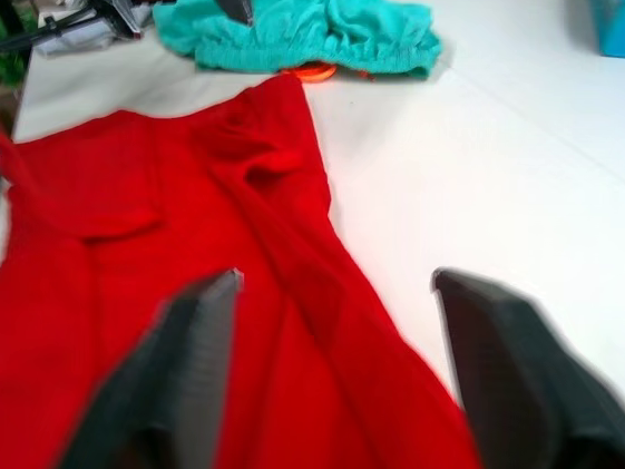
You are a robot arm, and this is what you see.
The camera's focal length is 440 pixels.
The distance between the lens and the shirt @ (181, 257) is 24 cm.
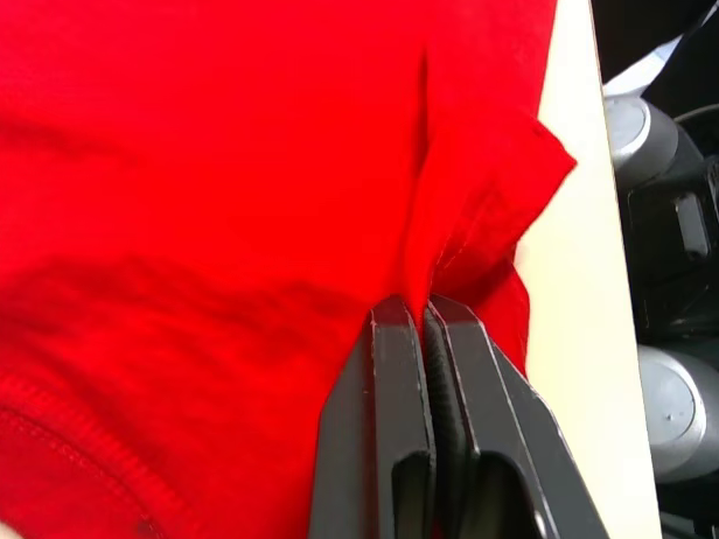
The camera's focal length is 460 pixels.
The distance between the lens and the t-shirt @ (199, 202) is 12 cm.
